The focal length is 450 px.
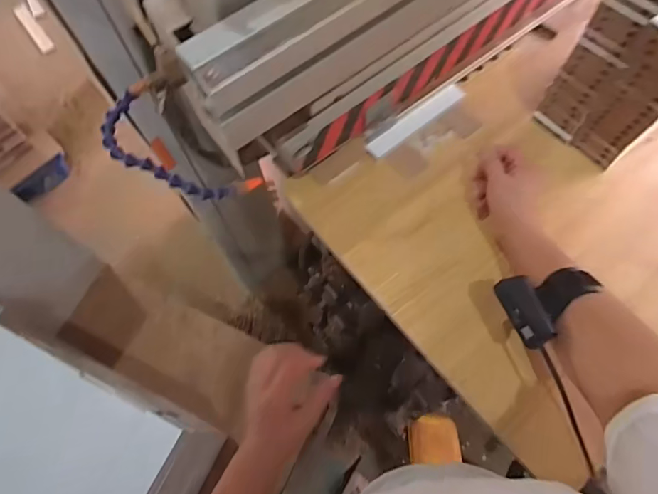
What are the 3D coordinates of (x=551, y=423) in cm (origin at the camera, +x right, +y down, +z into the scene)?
(23.4, 18.6, 47.6)

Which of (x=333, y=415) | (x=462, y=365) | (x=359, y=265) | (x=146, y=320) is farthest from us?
(x=333, y=415)

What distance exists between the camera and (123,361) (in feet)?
3.05

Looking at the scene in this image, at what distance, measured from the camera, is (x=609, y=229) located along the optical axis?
0.56m

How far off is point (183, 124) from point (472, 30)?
0.48 m

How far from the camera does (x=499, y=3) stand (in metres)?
0.61

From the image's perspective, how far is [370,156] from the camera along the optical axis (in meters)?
0.61

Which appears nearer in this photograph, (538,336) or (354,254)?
(538,336)

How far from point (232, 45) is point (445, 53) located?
334mm

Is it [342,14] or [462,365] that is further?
[462,365]

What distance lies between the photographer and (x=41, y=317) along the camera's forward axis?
89.4cm

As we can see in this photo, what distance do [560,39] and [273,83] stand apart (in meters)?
0.50

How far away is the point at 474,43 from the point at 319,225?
0.34 meters

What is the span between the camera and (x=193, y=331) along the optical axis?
3.087ft

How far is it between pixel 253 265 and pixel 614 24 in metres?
1.16

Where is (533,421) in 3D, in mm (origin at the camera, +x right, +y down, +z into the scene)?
(218, 185, 482)

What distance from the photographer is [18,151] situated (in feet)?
5.42

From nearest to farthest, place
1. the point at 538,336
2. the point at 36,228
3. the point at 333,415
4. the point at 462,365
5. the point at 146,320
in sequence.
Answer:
the point at 538,336, the point at 462,365, the point at 36,228, the point at 146,320, the point at 333,415

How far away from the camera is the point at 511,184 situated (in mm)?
522

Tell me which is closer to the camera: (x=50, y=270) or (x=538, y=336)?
(x=538, y=336)

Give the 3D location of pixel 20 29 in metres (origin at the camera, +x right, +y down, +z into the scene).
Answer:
(-1.314, -0.925, 1.929)

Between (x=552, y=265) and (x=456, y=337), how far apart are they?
13.1 cm

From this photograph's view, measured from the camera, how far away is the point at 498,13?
62.2 cm
